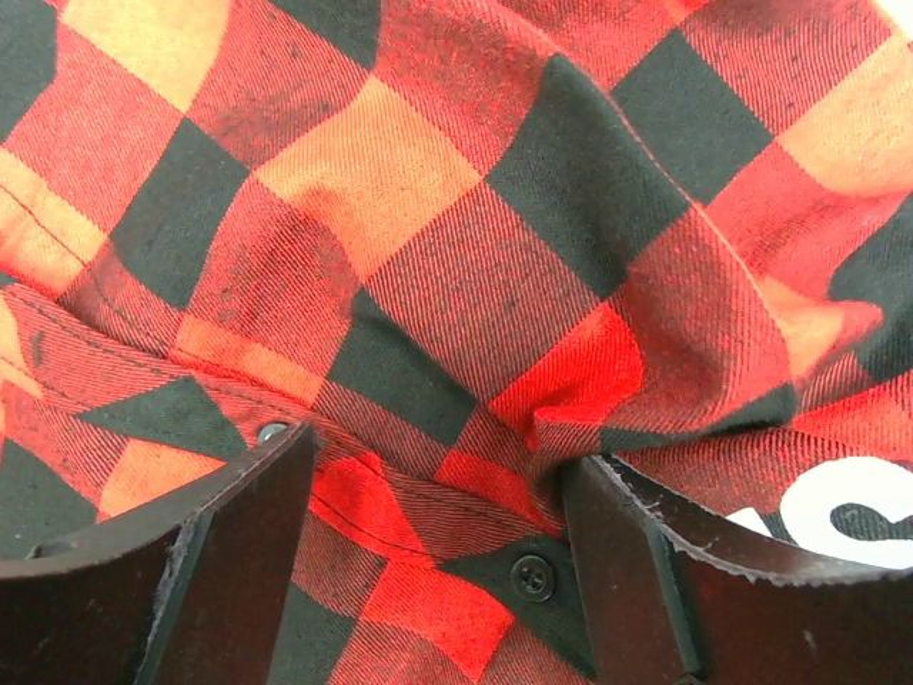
For alignment with the garment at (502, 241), what lateral step should the arm take? Reply in plain English.
Answer:
That's 0.7 inches to the right.
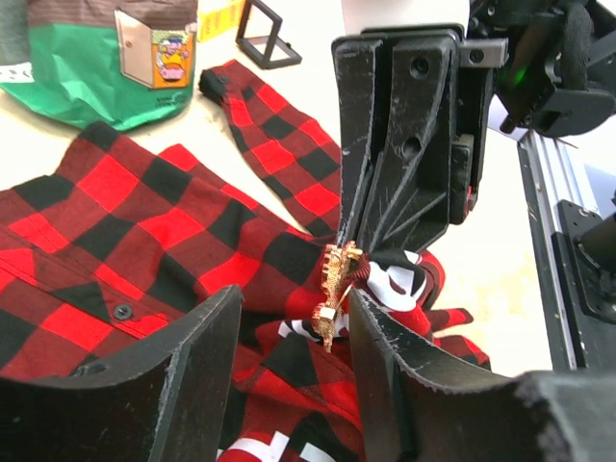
For alignment with the bunched-up red-and-black checked flannel shirt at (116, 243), what lateral step should the arm take? Reply in plain English.
Answer:
That's 5.9 inches to the left.
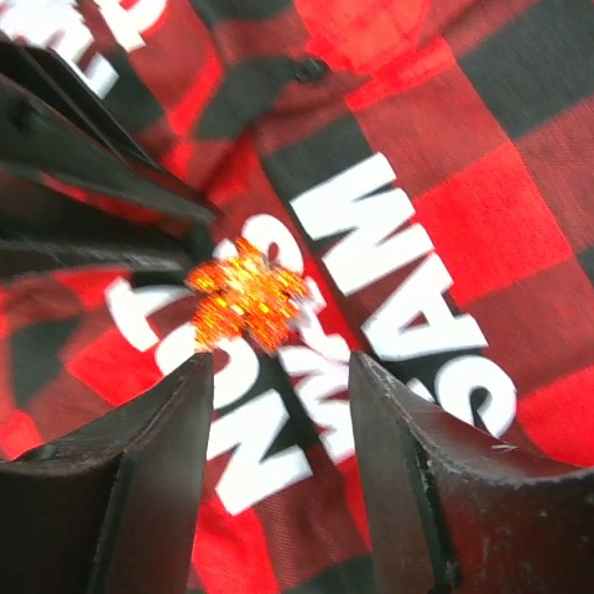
For alignment with the bunched-up red-and-black checked flannel shirt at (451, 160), what lateral step should the arm take? Reply in plain English.
Answer:
That's 2.2 inches to the right.
